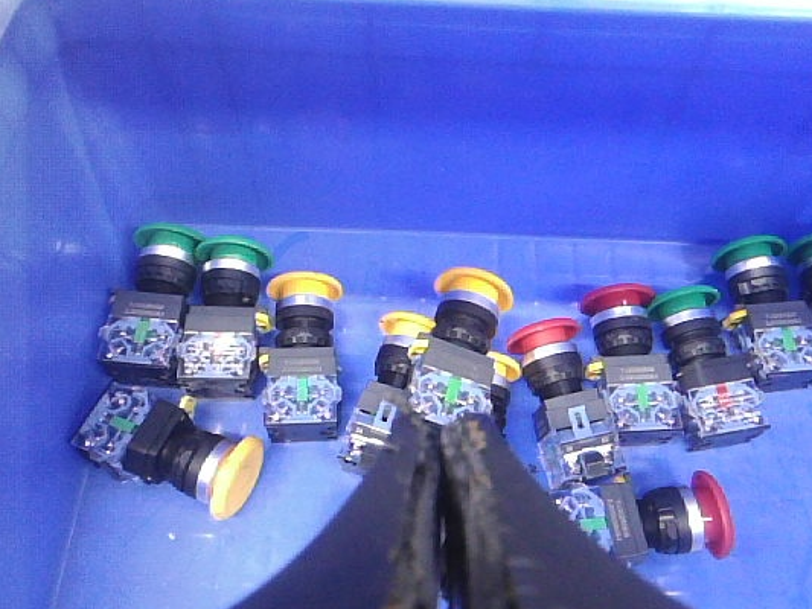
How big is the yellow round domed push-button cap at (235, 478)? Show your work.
Actual size ≈ 3.7 cm
Endpoints: (222, 519), (250, 435)
Size in the image = √((250 - 222)² + (519 - 435)²) = 89 px
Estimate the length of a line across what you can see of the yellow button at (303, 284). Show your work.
Actual size ≈ 3.6 cm
Endpoints: (268, 284), (342, 286)
Size in the image = √((342 - 268)² + (286 - 284)²) = 74 px
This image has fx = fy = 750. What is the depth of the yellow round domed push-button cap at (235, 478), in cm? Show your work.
Depth = focal length × actual size / size in the image = 750 × 3.7 / 89 = 31.2 cm
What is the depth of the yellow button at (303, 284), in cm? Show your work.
Depth = focal length × actual size / size in the image = 750 × 3.6 / 74 = 36.5 cm
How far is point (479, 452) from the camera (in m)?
0.097
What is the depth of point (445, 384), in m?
0.323
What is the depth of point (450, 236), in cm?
42.6
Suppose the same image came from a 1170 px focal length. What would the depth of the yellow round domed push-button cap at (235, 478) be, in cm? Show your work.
Depth = focal length × actual size / size in the image = 1170 × 3.7 / 89 = 48.6 cm
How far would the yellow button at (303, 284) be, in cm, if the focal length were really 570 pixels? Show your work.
Depth = focal length × actual size / size in the image = 570 × 3.6 / 74 = 27.7 cm
